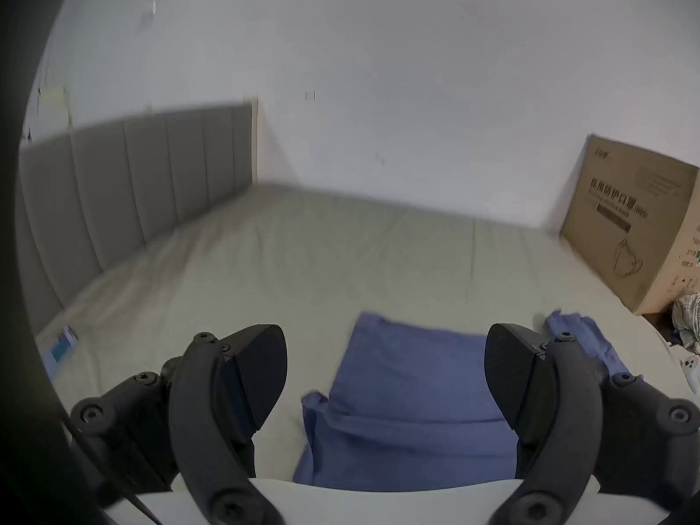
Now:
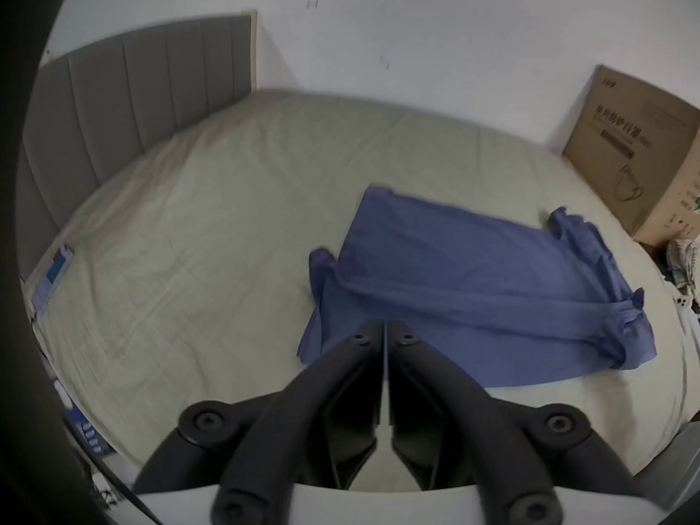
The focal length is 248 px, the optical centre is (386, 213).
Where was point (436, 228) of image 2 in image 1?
[427, 357]
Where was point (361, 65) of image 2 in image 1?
[357, 162]
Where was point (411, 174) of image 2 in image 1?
[404, 294]
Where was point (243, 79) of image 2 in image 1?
[244, 171]
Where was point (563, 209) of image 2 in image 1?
[557, 312]
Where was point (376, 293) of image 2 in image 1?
[364, 429]
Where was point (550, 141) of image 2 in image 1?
[547, 223]
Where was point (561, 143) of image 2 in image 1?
[558, 222]
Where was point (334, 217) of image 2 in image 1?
[326, 350]
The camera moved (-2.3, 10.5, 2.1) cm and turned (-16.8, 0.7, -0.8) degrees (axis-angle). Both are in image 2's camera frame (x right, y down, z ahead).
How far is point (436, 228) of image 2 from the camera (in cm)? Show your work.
Match in image 1: (427, 357)
Lens distortion: too large to triangulate
Depth ≈ 41.9 cm
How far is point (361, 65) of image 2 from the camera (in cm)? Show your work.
Match in image 1: (357, 162)
Lens distortion: too large to triangulate
Depth ≈ 90.2 cm
